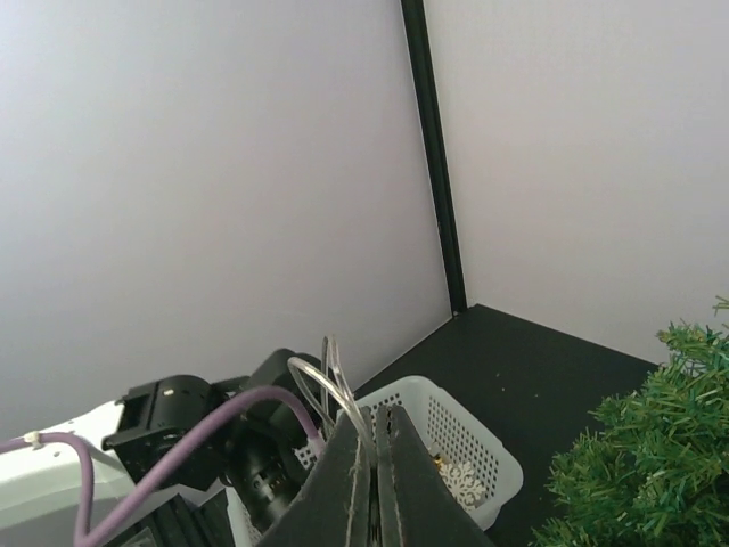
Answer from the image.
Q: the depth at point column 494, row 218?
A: ~0.923 metres
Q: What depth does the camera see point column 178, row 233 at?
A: ~0.677 metres
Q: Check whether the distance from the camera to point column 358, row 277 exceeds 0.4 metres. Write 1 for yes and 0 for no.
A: 1
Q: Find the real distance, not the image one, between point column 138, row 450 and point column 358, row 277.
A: ~0.624 metres
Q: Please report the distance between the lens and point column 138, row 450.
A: ~0.321 metres
